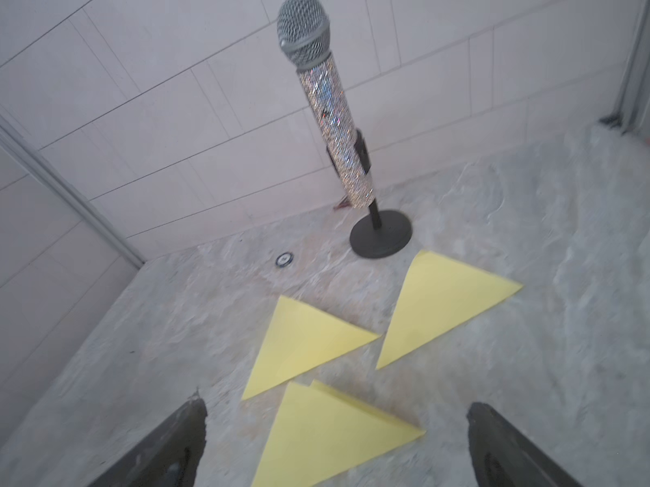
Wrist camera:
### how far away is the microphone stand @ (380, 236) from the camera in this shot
47.8 cm

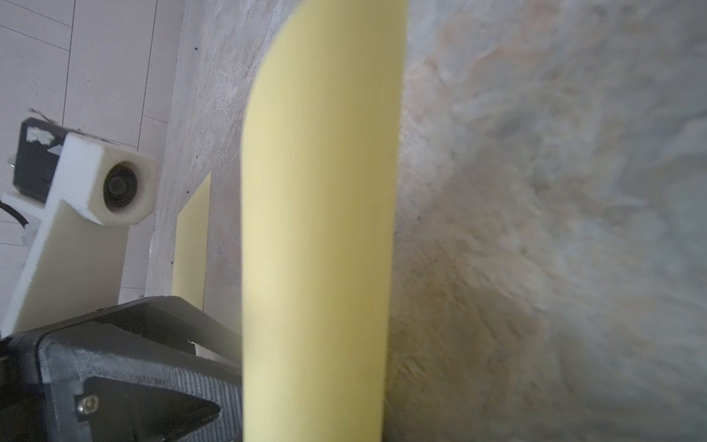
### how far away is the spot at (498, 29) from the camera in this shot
8.5 cm

